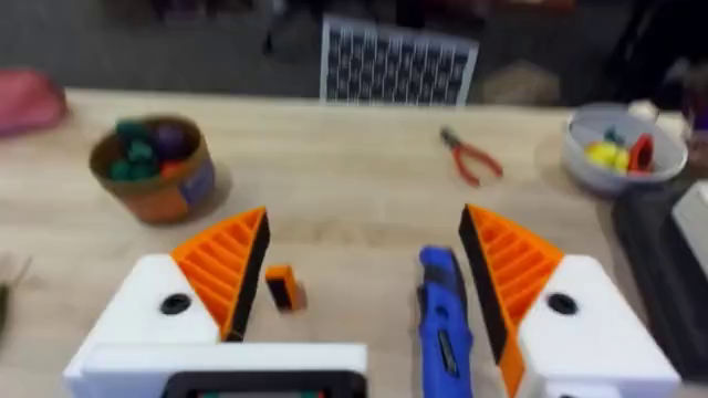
Input: Determine whether the point at (660, 161) is positioned farther from the camera than the point at (466, 144).
Output: No.
Input: Find the real distance, not the image one, between the point at (660, 161) and the point at (428, 59). Use centimeters. Use a full sentence.
Output: The 3D distance between the point at (660, 161) and the point at (428, 59) comes to 113.6 centimeters.
Input: How far back from the lens is the point at (34, 336) (centimeters)? Use a full sentence.
Output: In camera coordinates, the point at (34, 336) has a depth of 45.3 centimeters.
Input: What depth does the camera see the point at (428, 59) at (centimeters)? Use a full sentence.
Output: The z-distance from the camera to the point at (428, 59) is 156.7 centimeters.
Input: Can you tell how far the point at (242, 59) is from the camera (centimeters)? Use a full sentence.
Output: The depth of the point at (242, 59) is 274.3 centimeters.
Input: Tell me which of the point at (260, 115) and the point at (294, 33) sits nearer to the lens. Use a full sentence.
Output: Between the point at (260, 115) and the point at (294, 33), the lens is nearest to the point at (260, 115).
